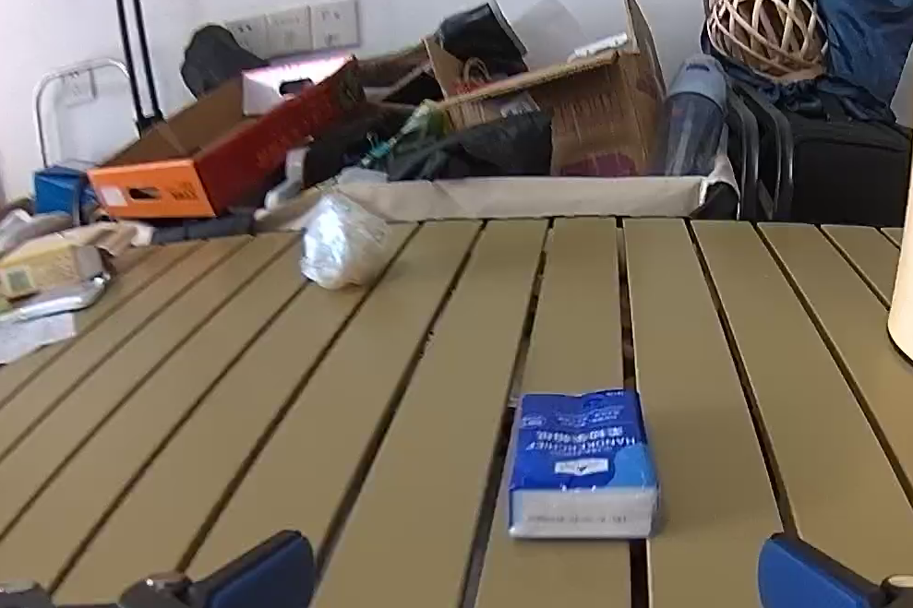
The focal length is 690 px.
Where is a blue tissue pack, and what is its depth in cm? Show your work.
Location: (581, 461)
Opposite edges: (512, 464), (653, 464)
Size in the image = 653 - 512 = 141 px
Real size ≈ 5.3 cm
Depth = focal length * real size / size in the image = 690 * 5.3 / 141 = 25.9 cm
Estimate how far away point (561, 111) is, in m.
0.734
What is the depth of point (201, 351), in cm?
41.9
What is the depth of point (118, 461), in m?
0.311
